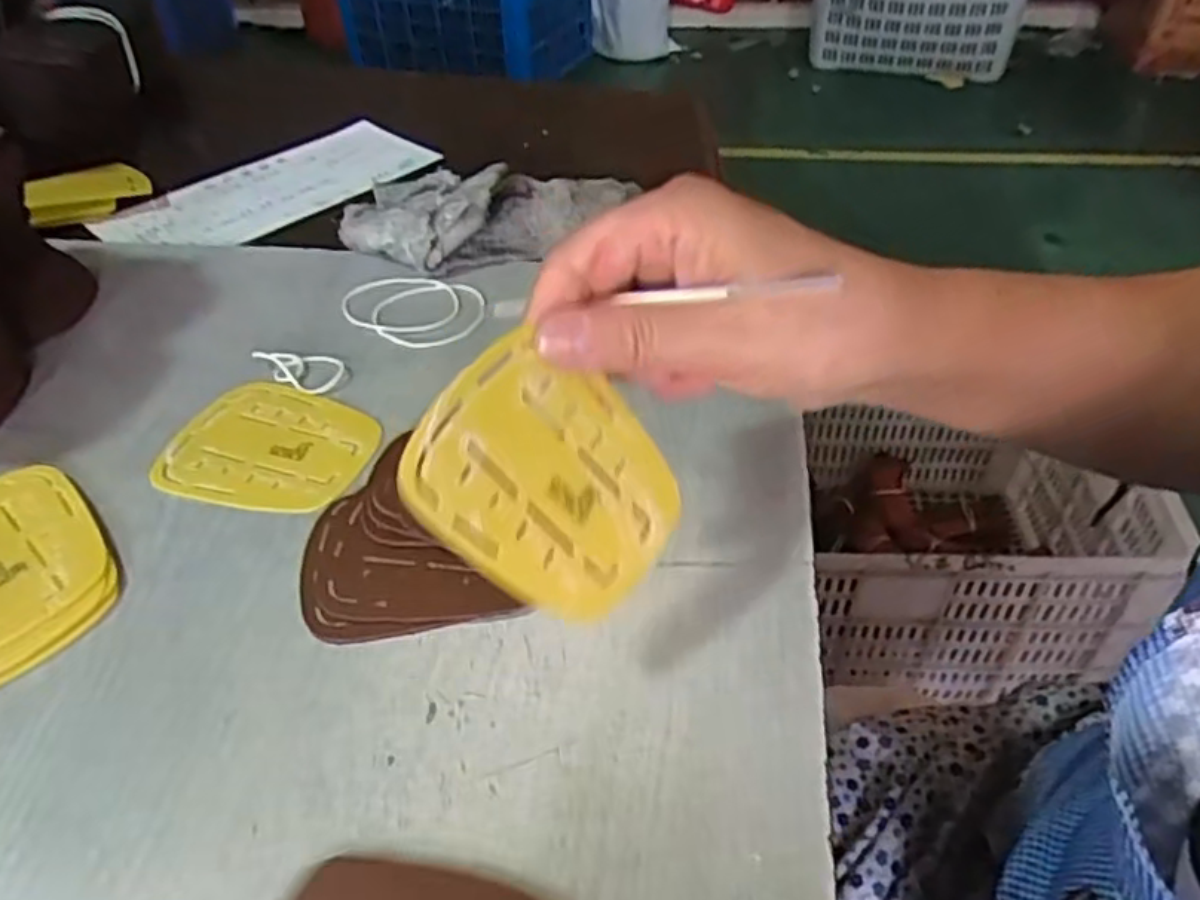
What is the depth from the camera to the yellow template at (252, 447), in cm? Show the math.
Opposite edges: (180, 430), (366, 468)
True size across the line of sight ≈ 8.3 cm
Size in pixels = √((366 - 180)² + (468 - 430)²) = 190 px
Focal length ≈ 890 px
Depth = focal length × true size / size in pixels = 890 × 8.3 / 190 = 38.9 cm
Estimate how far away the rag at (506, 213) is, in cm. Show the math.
Opposite edges: (339, 221), (640, 192)
True size across the line of sight ≈ 17.3 cm
Size in pixels = √((640 - 339)² + (221 - 192)²) = 302 px
Depth = focal length × true size / size in pixels = 890 × 17.3 / 302 = 51.0 cm
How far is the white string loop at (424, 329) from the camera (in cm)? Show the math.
Opposite edges: (341, 312), (487, 312)
True size across the line of sight ≈ 7.6 cm
Size in pixels = 487 - 341 = 146 px
Depth = focal length × true size / size in pixels = 890 × 7.6 / 146 = 46.3 cm
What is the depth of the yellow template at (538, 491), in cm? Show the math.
Opposite edges: (440, 392), (652, 568)
True size across the line of sight ≈ 8.5 cm
Size in pixels = √((652 - 440)² + (568 - 392)²) = 276 px
Depth = focal length × true size / size in pixels = 890 × 8.5 / 276 = 27.4 cm
